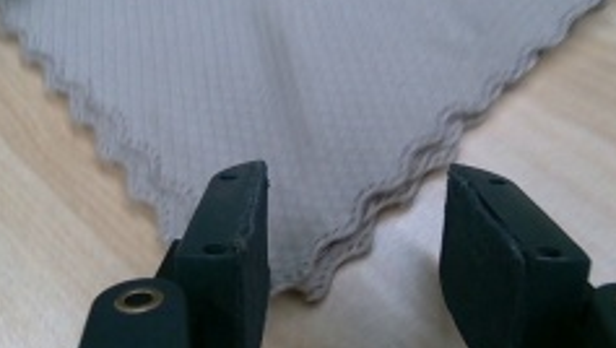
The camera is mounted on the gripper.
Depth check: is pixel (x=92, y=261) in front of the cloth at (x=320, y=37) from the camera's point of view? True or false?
true
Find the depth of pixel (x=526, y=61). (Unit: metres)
I'd say 0.139 metres.
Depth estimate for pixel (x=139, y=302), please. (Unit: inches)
It's 2.7 inches away.
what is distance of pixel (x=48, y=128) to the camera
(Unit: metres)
Somewhere near 0.137 metres.
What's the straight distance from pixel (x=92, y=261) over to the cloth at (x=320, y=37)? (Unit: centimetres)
About 7.7 centimetres.
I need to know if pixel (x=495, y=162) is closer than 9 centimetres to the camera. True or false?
false
